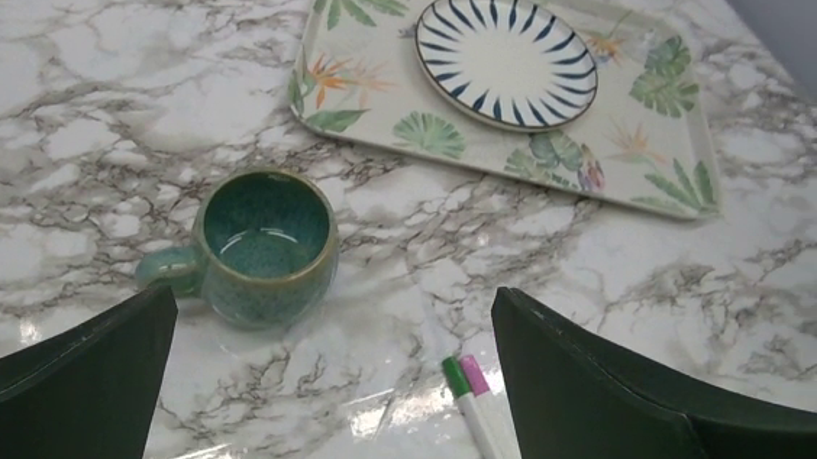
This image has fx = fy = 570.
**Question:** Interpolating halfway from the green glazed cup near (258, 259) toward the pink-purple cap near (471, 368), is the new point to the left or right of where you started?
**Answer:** right

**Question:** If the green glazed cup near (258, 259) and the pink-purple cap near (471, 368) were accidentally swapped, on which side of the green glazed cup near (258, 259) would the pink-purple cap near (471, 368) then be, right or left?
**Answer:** left

